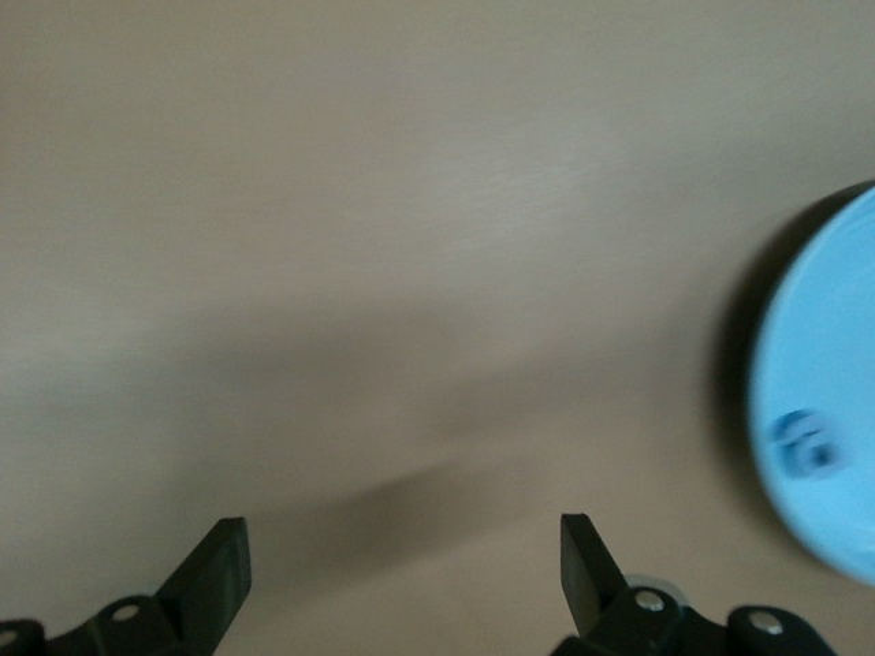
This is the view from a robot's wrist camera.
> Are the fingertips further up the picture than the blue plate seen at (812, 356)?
No.
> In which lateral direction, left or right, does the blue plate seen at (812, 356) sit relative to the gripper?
Right.
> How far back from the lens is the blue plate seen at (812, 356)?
Around 9.6 inches.
